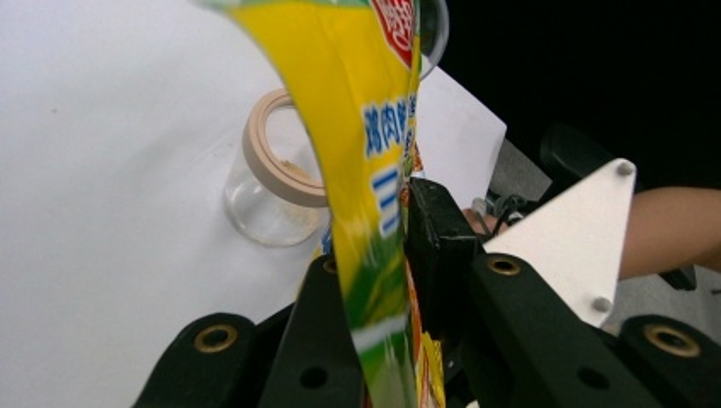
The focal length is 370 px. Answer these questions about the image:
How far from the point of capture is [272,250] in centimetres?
28.4

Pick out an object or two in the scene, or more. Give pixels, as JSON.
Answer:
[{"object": "folded film", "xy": [374, 255]}]

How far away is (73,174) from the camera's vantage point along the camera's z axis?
0.242 m

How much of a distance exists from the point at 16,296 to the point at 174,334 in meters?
0.084

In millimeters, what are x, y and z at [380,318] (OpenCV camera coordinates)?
(3, 18, 60)

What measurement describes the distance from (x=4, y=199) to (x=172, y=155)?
98mm

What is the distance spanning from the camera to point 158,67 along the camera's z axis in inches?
11.98

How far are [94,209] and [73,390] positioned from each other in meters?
0.107

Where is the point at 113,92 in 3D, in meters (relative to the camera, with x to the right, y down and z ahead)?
(-0.188, -0.085, 0.278)

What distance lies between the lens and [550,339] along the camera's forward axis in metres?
0.055

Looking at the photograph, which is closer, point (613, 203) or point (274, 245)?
point (613, 203)

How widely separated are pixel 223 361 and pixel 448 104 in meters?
0.458

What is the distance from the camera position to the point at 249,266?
27.0 centimetres

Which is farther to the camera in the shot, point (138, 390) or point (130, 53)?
point (130, 53)

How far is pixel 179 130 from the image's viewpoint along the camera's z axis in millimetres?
290

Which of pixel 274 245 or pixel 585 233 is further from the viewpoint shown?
pixel 274 245

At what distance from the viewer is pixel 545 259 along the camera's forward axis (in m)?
0.144

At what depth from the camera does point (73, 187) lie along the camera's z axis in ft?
0.783
